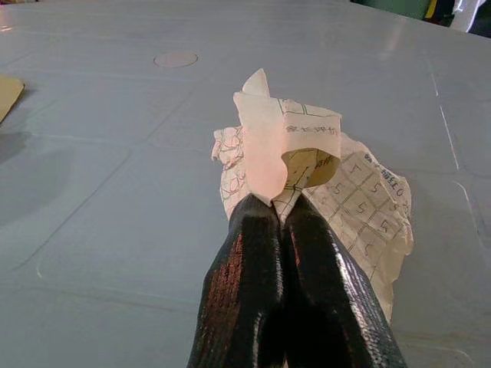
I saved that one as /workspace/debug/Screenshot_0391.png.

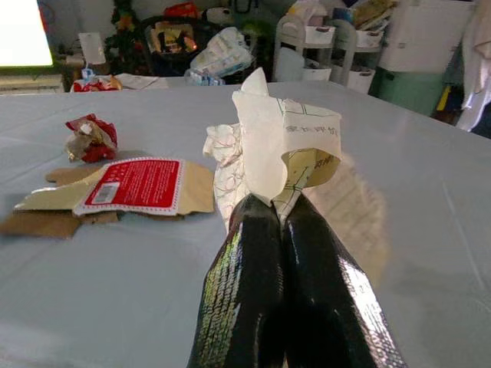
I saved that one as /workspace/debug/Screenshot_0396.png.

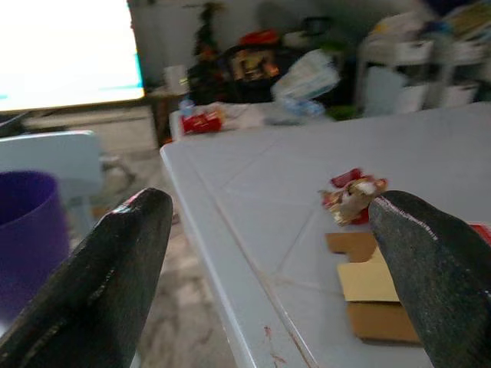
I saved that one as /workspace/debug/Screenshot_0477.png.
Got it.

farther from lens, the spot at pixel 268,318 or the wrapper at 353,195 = the wrapper at 353,195
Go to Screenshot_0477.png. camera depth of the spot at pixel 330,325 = 0.20 m
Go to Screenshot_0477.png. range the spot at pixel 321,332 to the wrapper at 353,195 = 0.12 m
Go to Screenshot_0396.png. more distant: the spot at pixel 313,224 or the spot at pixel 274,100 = the spot at pixel 274,100
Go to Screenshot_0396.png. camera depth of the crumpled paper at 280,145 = 0.08 m
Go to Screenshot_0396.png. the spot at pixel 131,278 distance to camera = 0.21 m
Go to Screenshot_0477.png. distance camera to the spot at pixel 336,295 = 0.22 m
